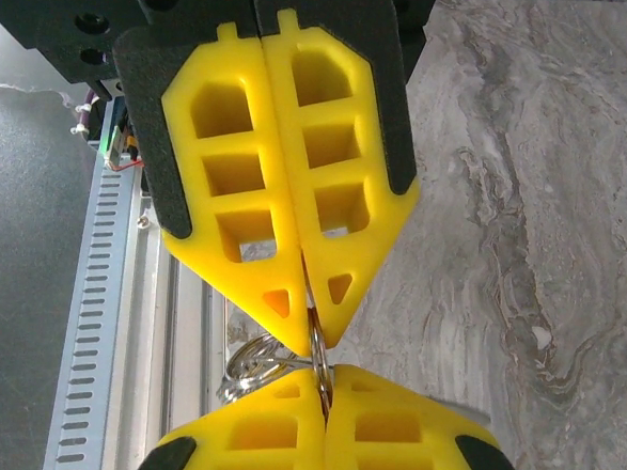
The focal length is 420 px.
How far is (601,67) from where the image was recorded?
0.58m

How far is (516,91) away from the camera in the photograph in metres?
0.54

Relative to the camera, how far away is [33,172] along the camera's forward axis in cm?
41.3

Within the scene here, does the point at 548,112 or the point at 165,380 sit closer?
the point at 165,380

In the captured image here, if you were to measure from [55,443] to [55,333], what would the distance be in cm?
8.5

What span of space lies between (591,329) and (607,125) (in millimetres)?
293

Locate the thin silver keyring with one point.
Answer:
(317,353)

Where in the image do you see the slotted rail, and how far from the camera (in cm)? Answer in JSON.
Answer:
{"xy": [105, 329], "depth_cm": 35.2}

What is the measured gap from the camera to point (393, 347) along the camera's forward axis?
1.213 ft

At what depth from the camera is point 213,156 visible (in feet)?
0.25

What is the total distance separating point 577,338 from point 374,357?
0.20 meters

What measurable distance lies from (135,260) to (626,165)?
1.873 ft

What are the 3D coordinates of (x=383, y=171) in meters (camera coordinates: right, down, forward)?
(0.014, -0.012, 0.080)

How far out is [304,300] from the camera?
8.2 centimetres

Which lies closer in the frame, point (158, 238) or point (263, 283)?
point (263, 283)

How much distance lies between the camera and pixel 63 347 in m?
0.34

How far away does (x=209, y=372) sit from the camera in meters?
0.34

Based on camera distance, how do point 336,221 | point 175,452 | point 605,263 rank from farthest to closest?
1. point 605,263
2. point 336,221
3. point 175,452

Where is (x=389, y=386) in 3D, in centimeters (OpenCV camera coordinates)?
(1.5, 2.9, 8.1)
